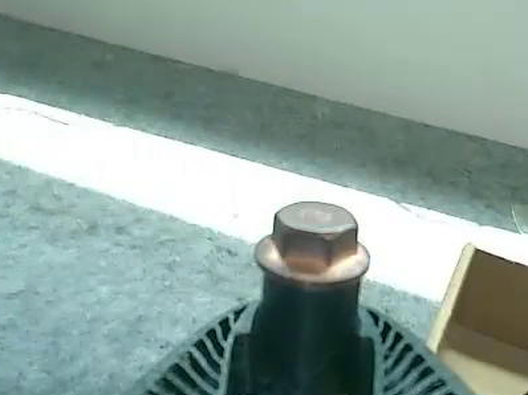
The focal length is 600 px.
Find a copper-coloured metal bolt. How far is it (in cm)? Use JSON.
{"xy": [313, 248], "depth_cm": 10.3}
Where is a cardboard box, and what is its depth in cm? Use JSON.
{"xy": [516, 329], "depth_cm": 28.2}
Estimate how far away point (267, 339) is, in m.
0.112
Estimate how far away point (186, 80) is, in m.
0.465
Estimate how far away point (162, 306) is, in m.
0.276
